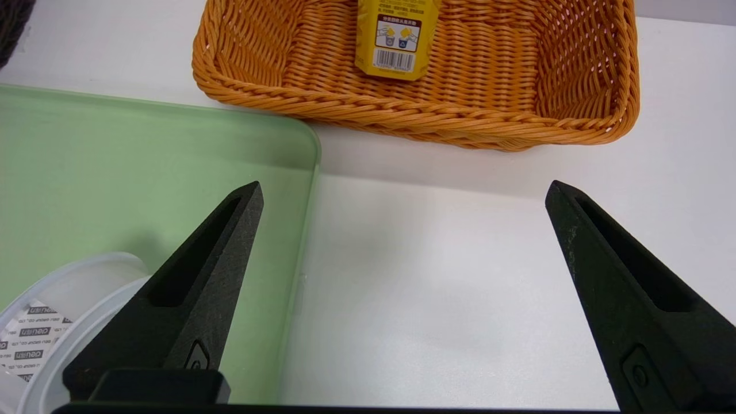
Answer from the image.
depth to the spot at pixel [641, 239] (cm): 30
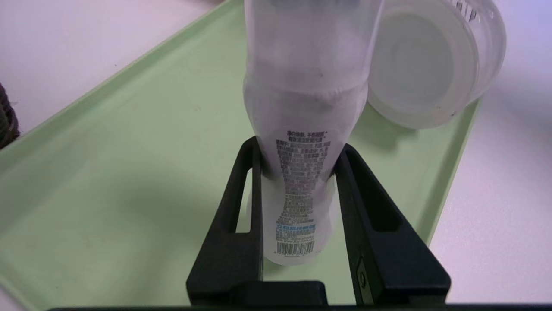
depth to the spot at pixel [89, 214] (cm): 18
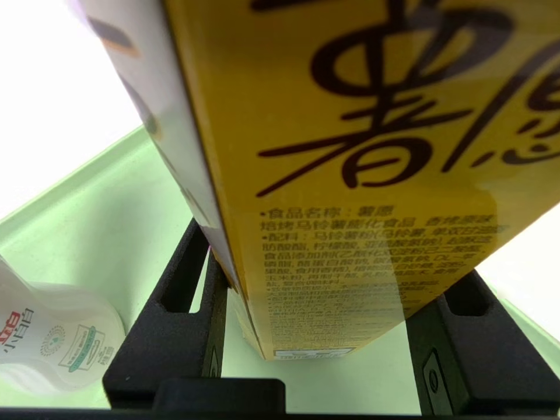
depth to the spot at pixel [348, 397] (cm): 19
